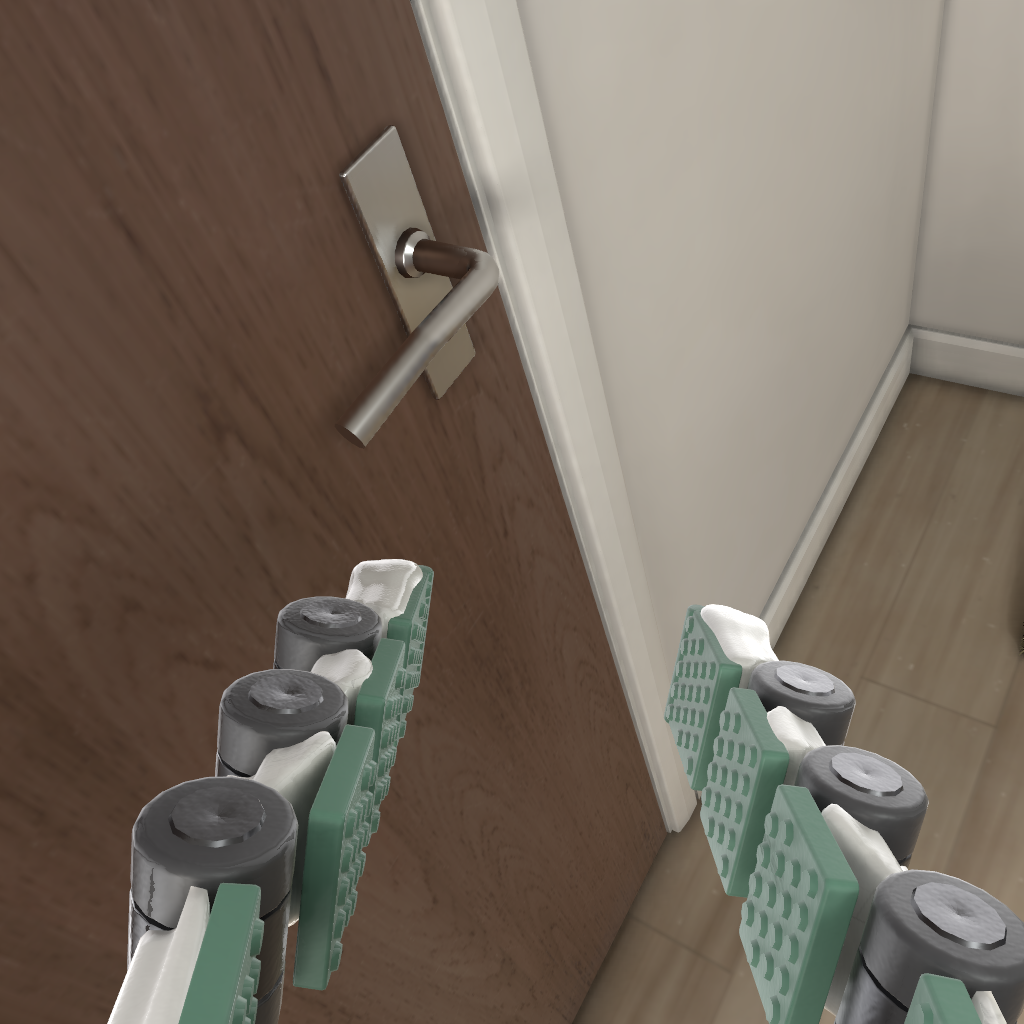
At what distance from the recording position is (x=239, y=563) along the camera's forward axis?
0.457 meters

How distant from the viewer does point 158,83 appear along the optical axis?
35.0 centimetres

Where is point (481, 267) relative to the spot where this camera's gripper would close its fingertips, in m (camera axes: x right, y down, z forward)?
(-0.021, -0.146, 0.305)

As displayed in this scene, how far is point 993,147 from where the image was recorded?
4.350 feet

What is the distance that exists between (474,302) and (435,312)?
21 mm

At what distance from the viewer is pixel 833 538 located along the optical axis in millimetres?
1518

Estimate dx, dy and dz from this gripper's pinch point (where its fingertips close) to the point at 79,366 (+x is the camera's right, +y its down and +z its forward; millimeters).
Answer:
(-171, -84, 210)

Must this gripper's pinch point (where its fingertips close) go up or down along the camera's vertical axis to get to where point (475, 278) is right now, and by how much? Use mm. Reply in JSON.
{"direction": "up", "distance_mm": 140}

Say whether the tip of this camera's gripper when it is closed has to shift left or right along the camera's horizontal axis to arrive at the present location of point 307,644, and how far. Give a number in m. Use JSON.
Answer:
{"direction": "left", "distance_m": 0.034}

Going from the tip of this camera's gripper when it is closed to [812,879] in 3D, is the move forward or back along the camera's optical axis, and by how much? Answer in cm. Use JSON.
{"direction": "back", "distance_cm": 5.0}

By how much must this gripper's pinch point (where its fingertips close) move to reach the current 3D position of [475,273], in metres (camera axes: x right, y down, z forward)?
(-0.024, -0.142, 0.303)

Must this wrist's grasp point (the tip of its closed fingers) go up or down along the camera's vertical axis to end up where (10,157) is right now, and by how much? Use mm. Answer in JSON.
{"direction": "up", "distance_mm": 147}

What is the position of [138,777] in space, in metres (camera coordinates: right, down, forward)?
(-0.176, 0.125, 0.443)

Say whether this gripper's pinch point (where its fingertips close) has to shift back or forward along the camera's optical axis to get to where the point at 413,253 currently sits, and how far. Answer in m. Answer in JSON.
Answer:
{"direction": "forward", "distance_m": 0.331}

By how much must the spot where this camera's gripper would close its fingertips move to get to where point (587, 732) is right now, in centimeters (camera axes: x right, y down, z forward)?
(6.7, 18.6, 77.1)

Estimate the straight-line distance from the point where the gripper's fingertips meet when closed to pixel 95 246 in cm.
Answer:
28.7

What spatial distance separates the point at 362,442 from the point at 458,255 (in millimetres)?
115

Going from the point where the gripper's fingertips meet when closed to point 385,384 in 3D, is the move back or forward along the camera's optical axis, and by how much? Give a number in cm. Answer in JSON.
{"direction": "forward", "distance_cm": 27.1}

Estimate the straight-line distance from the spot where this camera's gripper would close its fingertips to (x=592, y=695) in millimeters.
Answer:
770
